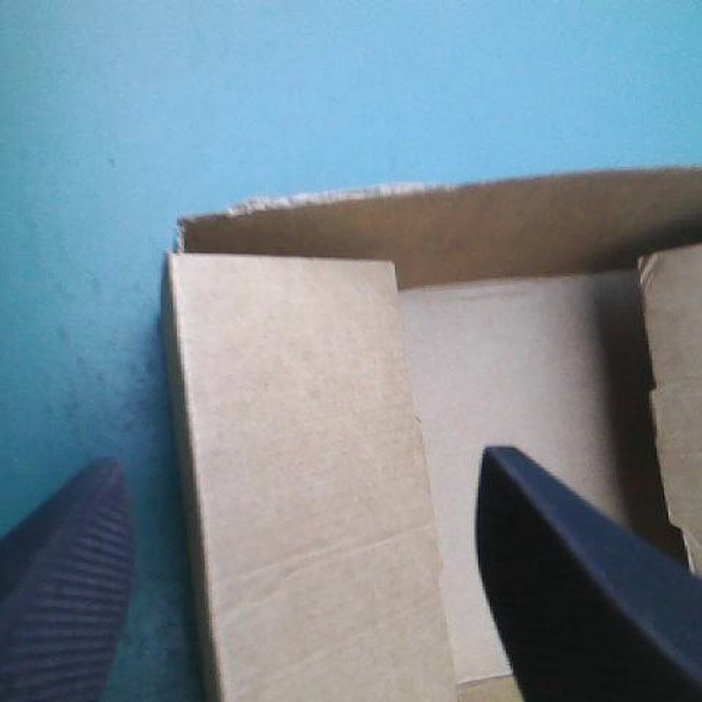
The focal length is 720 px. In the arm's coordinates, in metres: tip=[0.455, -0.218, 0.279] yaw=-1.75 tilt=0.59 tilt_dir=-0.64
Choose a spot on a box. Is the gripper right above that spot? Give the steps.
Box: at (500, 335)
Where the gripper would land: (214, 477)
Gap right in the image ≈ 0.157 m
Gap up in the image ≈ 0.056 m
Image right, in the arm's axes = (cos(yaw), sin(yaw)) = (cos(-1.75), sin(-1.75)) = (-0.178, -0.984)
Image up, in the arm's axes = (-sin(yaw), cos(yaw)) = (0.984, -0.178)
Move = gap right × image right + gap up × image up = 0.157 × (-0.178, -0.984) + 0.056 × (0.984, -0.178) = (0.027, -0.164) m
Target = tip + move = (0.455, -0.218) + (0.027, -0.164) = (0.482, -0.382) m
Distance to move = √(0.027² + (-0.164)²) = 0.166 m
Lined up (within 0.02 m)? 0.166 ≥ 0.02, so no
